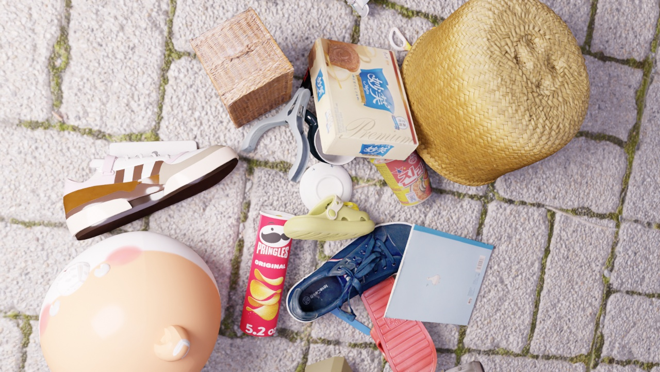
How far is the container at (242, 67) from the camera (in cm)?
76.6
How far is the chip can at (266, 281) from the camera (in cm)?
87.1
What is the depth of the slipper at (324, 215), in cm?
86.0
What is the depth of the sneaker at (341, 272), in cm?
86.6
